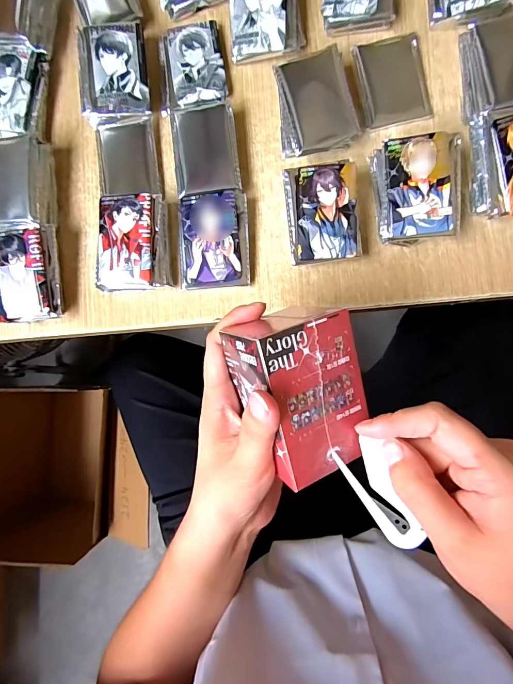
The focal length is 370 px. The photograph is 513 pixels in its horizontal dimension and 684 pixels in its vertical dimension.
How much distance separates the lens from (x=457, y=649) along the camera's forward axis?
259 millimetres

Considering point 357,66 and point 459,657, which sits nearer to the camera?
point 459,657

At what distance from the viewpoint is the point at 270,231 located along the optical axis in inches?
14.41

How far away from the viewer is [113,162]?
1.234 ft

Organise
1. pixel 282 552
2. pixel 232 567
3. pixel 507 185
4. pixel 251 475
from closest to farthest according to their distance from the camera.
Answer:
pixel 251 475 < pixel 232 567 < pixel 507 185 < pixel 282 552

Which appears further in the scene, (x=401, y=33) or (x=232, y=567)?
(x=401, y=33)

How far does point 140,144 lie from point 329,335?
0.976ft

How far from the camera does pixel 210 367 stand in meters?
0.265

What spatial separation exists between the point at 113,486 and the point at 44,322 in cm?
57.4

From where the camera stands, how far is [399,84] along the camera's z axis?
360 mm

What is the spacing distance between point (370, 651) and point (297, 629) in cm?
5.3

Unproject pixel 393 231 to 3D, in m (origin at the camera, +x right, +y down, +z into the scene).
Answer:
(0.124, -0.100, 0.332)

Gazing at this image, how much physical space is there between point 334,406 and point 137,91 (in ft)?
1.184

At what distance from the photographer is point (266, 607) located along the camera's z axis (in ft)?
0.975

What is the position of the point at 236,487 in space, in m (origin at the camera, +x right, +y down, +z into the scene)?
(-0.013, 0.094, 0.238)

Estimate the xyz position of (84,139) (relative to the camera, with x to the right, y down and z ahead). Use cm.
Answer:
(-18.1, -21.4, 38.6)

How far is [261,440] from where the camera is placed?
0.215 metres

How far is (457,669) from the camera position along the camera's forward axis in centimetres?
24.6

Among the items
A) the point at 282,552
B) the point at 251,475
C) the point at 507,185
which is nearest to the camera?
the point at 251,475

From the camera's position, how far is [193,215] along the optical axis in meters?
0.351

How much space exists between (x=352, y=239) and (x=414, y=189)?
66mm

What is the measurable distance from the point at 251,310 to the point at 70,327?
0.693 ft

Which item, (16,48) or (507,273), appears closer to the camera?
(507,273)
